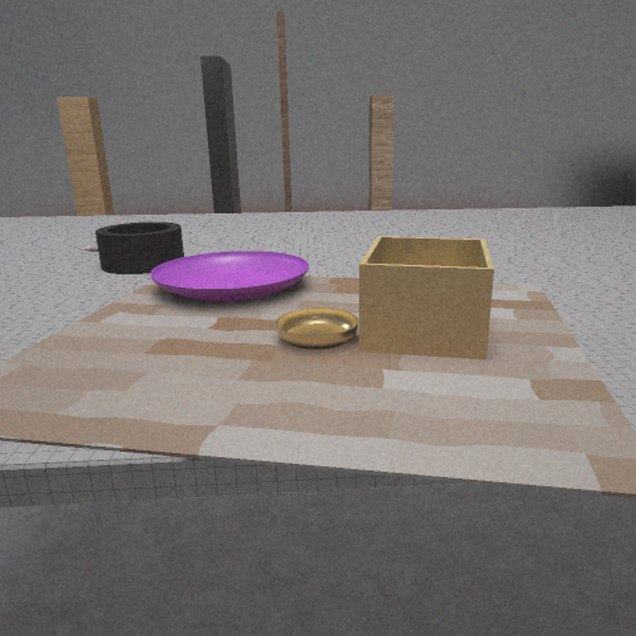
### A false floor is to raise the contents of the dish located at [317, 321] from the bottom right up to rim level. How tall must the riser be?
about 0.5 in

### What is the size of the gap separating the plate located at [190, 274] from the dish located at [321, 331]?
about 2.6 in

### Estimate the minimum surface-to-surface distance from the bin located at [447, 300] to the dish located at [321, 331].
about 0.2 in

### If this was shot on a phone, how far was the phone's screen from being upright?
about 19°

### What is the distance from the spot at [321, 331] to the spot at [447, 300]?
about 4.6 in

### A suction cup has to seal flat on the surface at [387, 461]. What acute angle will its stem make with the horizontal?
about 90°

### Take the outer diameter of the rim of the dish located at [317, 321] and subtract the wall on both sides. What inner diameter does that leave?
about 2.6 in

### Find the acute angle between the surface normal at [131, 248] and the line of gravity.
about 90°

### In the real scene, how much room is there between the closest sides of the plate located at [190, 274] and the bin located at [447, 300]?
about 3.5 in

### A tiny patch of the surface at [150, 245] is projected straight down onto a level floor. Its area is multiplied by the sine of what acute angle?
about 0°

